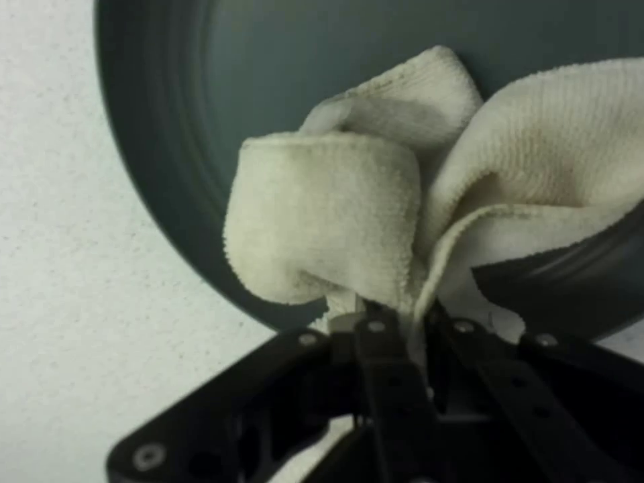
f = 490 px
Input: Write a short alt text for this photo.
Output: A black gripper holds a crumpled cream cloth over a dark round dish on a pale speckled surface.
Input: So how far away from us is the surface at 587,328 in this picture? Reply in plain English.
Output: The surface at 587,328 has a depth from the camera of 0.211 m.
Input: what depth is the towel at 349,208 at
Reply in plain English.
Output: The camera sees the towel at 349,208 at a depth of 0.148 m.
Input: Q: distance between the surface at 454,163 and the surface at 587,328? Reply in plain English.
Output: In the real scene, the surface at 454,163 and the surface at 587,328 are separated by 0.110 m, point to point.
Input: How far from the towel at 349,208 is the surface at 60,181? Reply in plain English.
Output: The distance of the surface at 60,181 from the towel at 349,208 is about 0.203 m.
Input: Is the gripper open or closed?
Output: The gripper looks closed, with its jaws pinched together.
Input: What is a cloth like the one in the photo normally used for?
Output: It is normally used for wiping or drying things.
